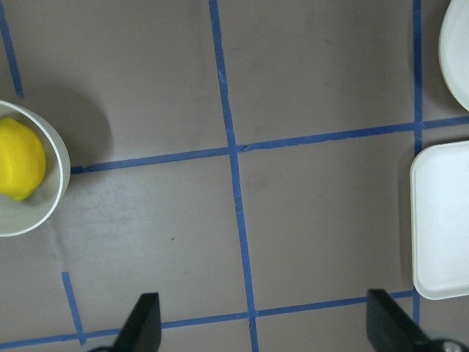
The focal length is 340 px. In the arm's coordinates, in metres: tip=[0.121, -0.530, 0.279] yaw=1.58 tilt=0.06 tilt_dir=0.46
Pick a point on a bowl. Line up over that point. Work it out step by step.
Bowl: pixel (20, 216)
Where the gripper would land: (239, 184)
Offset right in the image ≈ -0.262 m
Offset up in the image ≈ -0.024 m
Image right, in the arm's axes = (cos(yaw), sin(yaw)) = (cos(1.58), sin(1.58)) = (-0.009, 1.000)
Image up, in the arm's axes = (-sin(yaw), cos(yaw)) = (-1.000, -0.009)
Move = offset right × image right + offset up × image up = -0.262 × (-0.009, 1.000) + (-0.024) × (-1.000, -0.009) = (0.026, -0.262) m
Goal = tip + move = (0.121, -0.530) + (0.026, -0.262) = (0.147, -0.792) m
Length of the move = √(0.026² + (-0.262)²) = 0.263 m
Lined up to begin with (within 0.02 m)? 0.263 ≥ 0.02, so no
